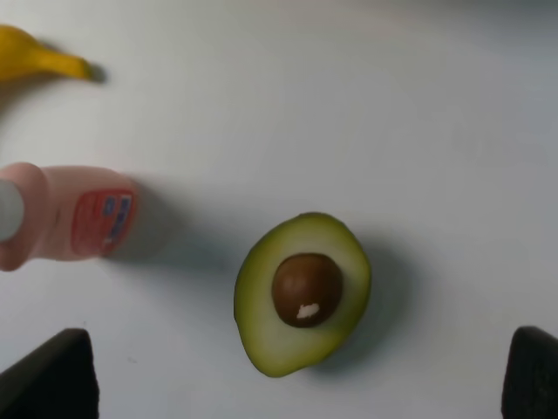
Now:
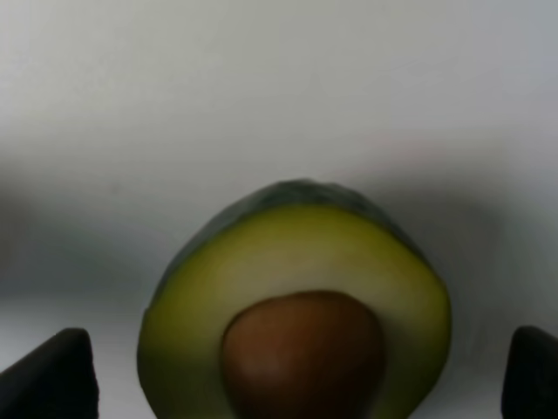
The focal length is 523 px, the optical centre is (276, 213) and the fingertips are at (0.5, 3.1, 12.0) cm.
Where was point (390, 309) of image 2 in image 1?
[346, 269]
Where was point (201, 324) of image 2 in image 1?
[267, 267]
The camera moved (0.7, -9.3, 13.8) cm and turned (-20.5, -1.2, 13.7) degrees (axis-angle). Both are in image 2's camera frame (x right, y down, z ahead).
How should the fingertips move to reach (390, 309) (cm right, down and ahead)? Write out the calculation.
Match in image 1: (346, 269)
Lens distortion: small
Without the rotation = (346, 269) rotated by (20.5, 1.2, -13.7) degrees = (348, 60)
Disparity in y = 60 − 309 = -249 px
Pixels from centre = 60 − 213 = -153 px
Depth = (focal length × move down − pixels from centre × move ahead) ÷ disparity = (523 × (-9.3) − (-153) × 13.8) ÷ (-249) = (-4863.9 − (-2111.4)) ÷ (-249) = -2752.5 ÷ (-249) = 11.1 cm
Right of the camera = (x − centre x) × depth ÷ focal length = (390 − 276) × 11.1 ÷ 523 = 2.4 cm
Down from the camera = (y − centre y) × depth ÷ focal length = (309 − 213) × 11.1 ÷ 523 = 2.0 cm
Offset = (right, down, depth) − fingertips = (2.4, 2.0, 11.1) − (0.5, 3.1, 12.0) = (1.9, -1.1, -0.9) cm
If I closed now, would that point be between the fingertips? maybe
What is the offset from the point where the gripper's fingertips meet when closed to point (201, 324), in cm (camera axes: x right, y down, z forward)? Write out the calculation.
Match in image 1: (267, 267)
Lens distortion: small
Without the rotation = (267, 267) rotated by (20.5, 1.2, -13.7) degrees = (268, 78)
Disparity in y = 78 − 324 = -246 px
Pixels from centre = 78 − 213 = -135 px
Depth = (focal length × move down − pixels from centre × move ahead) ÷ disparity = (523 × (-9.3) − (-135) × 13.8) ÷ (-246) = (-4863.9 − (-1863)) ÷ (-246) = -3000.9 ÷ (-246) = 12.2 cm
Right of the camera = (x − centre x) × depth ÷ focal length = (201 − 276) × 12.2 ÷ 523 = -1.7 cm
Down from the camera = (y − centre y) × depth ÷ focal length = (324 − 213) × 12.2 ÷ 523 = 2.6 cm
Offset = (right, down, depth) − fingertips = (-1.7, 2.6, 12.2) − (0.5, 3.1, 12.0) = (-2.2, -0.5, 0.2) cm
If I closed now, would that point be between the fingertips? maybe
